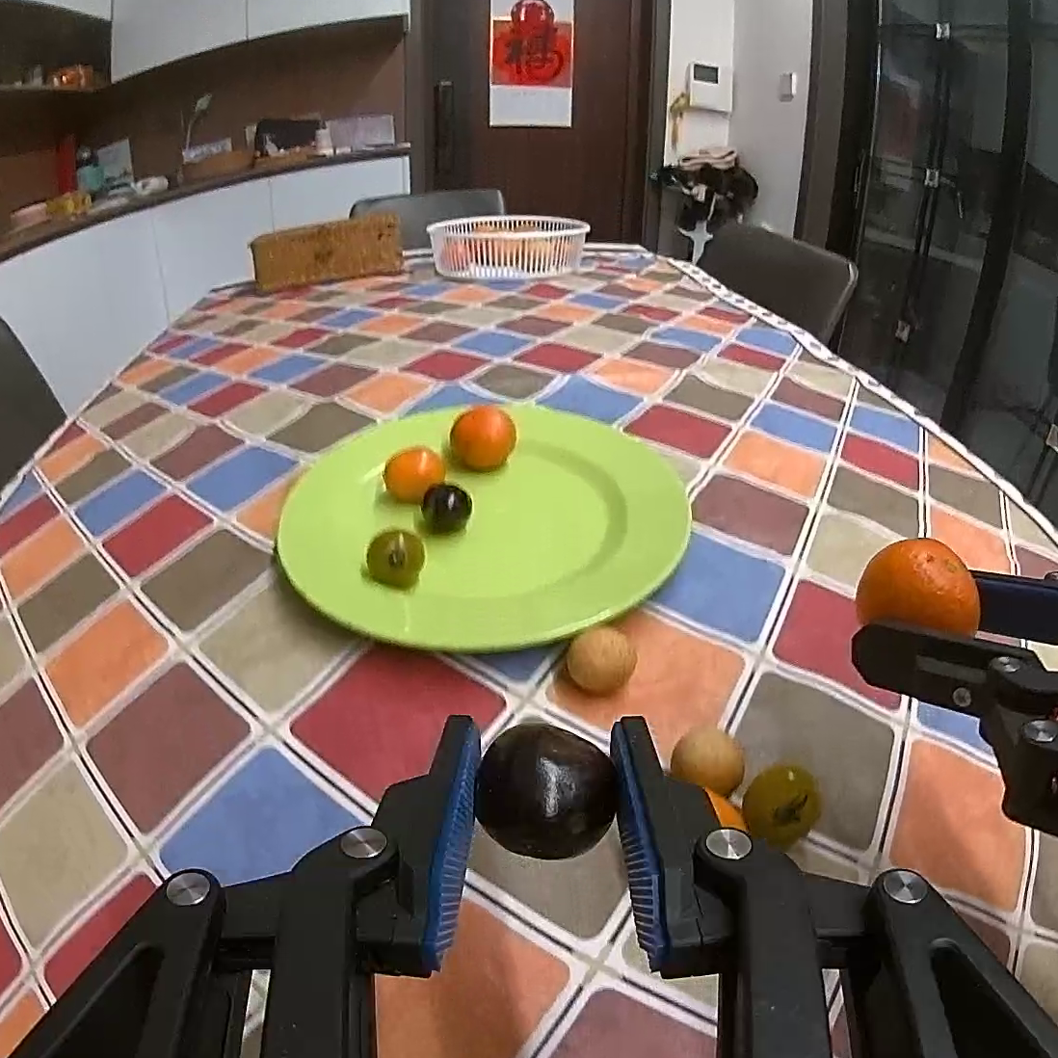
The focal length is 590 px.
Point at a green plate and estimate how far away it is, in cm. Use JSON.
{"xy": [580, 525], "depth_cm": 31.9}
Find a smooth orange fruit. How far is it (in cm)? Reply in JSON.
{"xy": [912, 582], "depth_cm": 14.0}
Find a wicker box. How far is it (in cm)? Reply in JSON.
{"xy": [345, 247], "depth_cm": 81.7}
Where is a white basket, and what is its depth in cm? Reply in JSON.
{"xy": [484, 247], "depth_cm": 80.0}
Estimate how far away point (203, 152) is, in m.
1.423
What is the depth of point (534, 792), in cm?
10.5
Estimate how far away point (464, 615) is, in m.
0.256
